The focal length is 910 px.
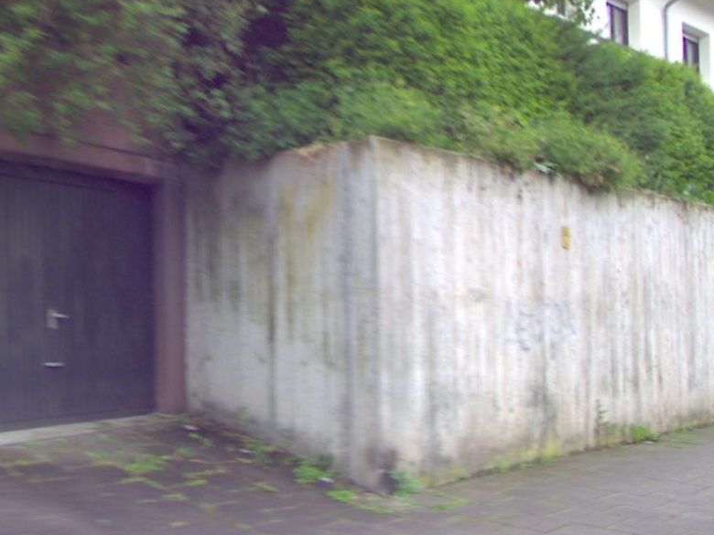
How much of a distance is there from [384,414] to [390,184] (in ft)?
5.60

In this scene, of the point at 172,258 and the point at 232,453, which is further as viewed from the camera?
the point at 172,258

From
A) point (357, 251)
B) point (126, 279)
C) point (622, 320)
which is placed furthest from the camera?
point (622, 320)

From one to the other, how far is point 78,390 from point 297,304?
217 centimetres

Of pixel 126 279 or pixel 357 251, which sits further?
pixel 126 279

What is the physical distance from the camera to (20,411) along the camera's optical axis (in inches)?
289

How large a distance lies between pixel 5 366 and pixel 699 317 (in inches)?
333

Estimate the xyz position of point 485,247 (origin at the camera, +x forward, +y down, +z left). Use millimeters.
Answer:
(8258, -162, -1069)

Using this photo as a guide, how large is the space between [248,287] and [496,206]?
228cm

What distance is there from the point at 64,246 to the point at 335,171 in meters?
2.54

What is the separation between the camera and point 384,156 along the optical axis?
23.7 feet

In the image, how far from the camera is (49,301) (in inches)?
304

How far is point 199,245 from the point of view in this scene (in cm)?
892

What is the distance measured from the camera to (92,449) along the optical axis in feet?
22.1

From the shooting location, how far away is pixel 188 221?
29.6 feet

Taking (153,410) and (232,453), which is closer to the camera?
(232,453)

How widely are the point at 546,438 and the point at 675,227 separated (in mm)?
3832

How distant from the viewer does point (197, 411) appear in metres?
8.85

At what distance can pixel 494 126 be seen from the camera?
9292 mm

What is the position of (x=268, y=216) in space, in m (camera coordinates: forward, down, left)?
(8.04, -0.43, 0.79)

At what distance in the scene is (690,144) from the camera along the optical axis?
43.4 ft

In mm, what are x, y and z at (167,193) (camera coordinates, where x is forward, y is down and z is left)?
(8876, -718, 1864)

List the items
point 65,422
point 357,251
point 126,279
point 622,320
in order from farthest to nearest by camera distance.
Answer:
point 622,320 → point 126,279 → point 65,422 → point 357,251
